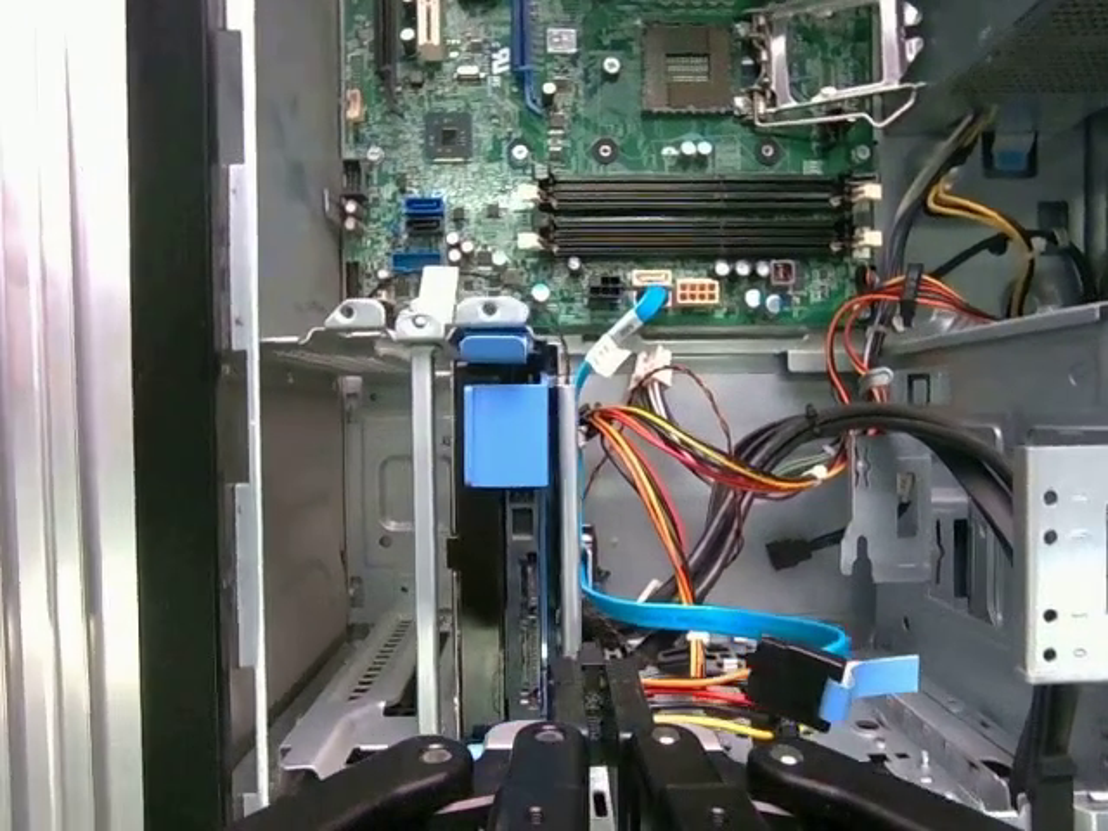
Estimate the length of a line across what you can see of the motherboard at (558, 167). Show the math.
Actual span ≈ 24.4 cm
Opposite edges: (345, 167), (873, 167)
Span in pixels = 873 − 345 = 528 px
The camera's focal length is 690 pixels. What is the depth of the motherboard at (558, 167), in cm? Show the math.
Distance from the camera = focal length × actual span / span in pixels = 690 × 24.4 / 528 = 31.9 cm
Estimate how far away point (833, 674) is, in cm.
12.8
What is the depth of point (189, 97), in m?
0.158
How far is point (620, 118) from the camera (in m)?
0.318
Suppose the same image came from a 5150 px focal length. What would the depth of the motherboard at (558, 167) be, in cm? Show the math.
Distance from the camera = focal length × actual span / span in pixels = 5150 × 24.4 / 528 = 238.0 cm
